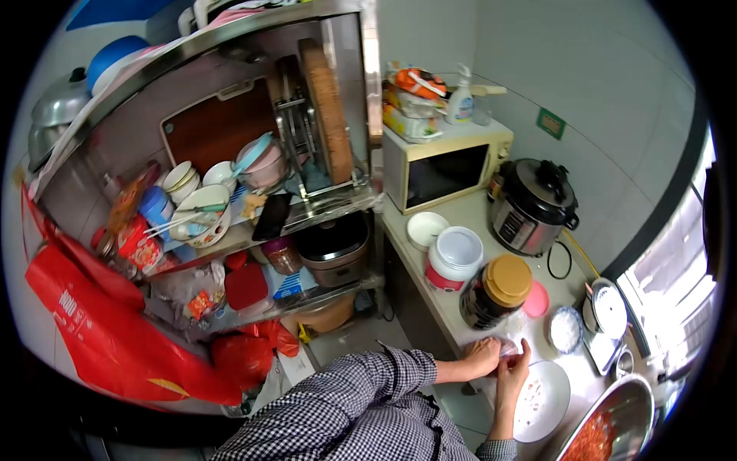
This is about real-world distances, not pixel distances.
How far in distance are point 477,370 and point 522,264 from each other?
25.9 cm

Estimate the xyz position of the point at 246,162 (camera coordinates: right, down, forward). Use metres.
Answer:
(-0.291, -0.152, 0.538)

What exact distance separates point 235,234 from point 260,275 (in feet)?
1.103

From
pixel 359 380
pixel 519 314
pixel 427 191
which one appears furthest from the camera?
pixel 427 191

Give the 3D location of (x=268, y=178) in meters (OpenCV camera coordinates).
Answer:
(-0.255, -0.119, 0.608)

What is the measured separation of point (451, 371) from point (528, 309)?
0.396 m

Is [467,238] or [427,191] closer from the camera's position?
[467,238]

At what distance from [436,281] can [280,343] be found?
779 millimetres

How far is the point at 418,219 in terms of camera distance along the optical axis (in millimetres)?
714

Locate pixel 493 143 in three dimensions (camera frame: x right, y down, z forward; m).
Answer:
(0.435, -0.257, 0.658)

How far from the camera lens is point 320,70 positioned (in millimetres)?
355

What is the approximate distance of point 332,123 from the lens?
38.8cm

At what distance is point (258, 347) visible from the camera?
88.1 centimetres

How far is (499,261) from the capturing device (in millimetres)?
442

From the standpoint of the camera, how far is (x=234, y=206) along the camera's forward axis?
602 millimetres

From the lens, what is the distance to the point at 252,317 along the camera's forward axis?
2.679 ft

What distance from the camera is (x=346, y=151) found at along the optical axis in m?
0.448

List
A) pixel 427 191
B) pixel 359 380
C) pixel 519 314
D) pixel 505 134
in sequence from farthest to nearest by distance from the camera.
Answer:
1. pixel 427 191
2. pixel 505 134
3. pixel 519 314
4. pixel 359 380

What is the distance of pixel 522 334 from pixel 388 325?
0.932 meters

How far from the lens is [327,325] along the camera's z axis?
1.150 metres

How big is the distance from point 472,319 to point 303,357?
0.900 meters

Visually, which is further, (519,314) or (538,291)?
(538,291)
